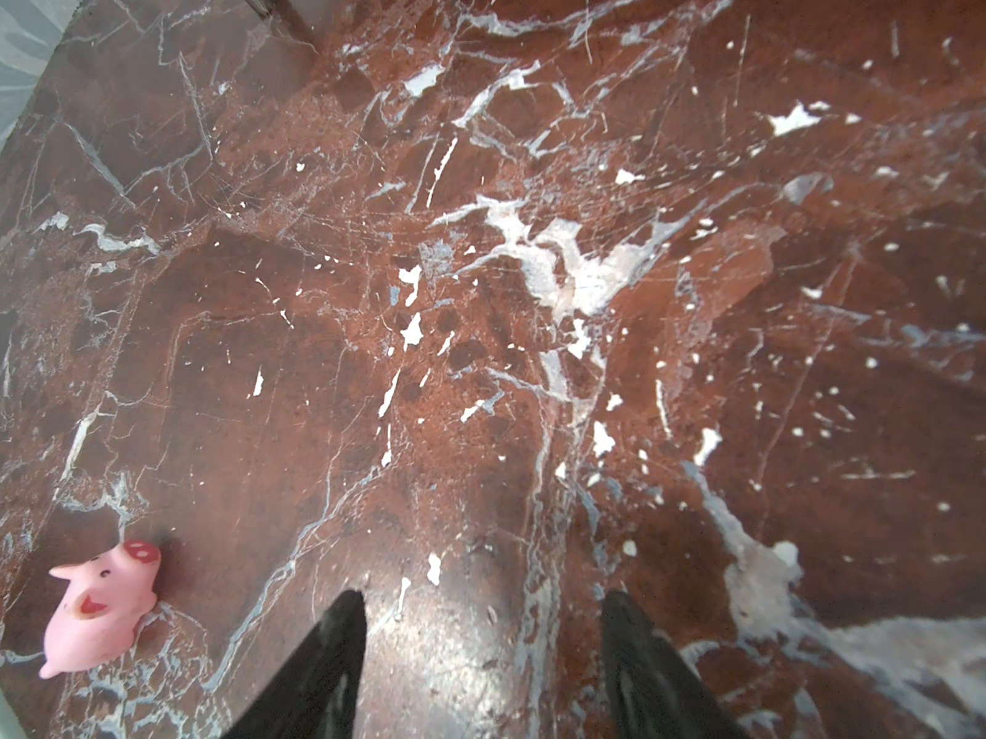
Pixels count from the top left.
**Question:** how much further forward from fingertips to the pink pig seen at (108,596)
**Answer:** 52 millimetres

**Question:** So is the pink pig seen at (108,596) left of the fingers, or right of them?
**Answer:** left

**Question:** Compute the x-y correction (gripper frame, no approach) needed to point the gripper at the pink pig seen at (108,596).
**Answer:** left: 146 millimetres, down: 63 millimetres

